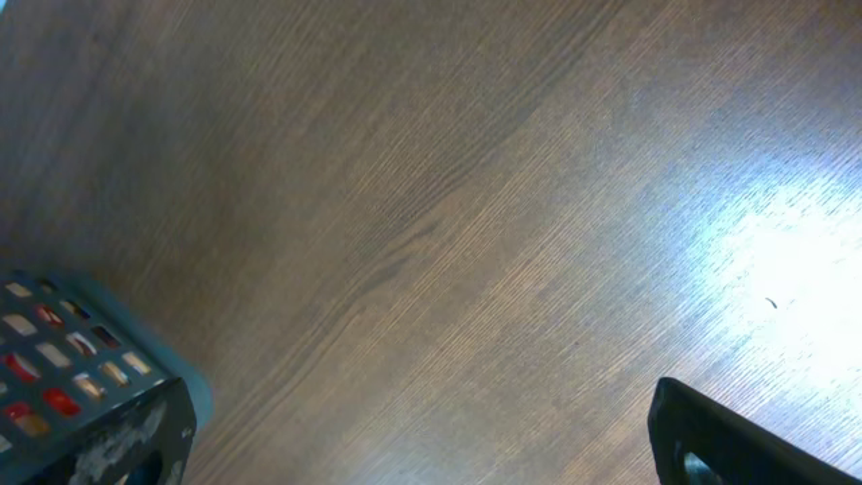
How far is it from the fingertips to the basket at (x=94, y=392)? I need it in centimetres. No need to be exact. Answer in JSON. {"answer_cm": 34}
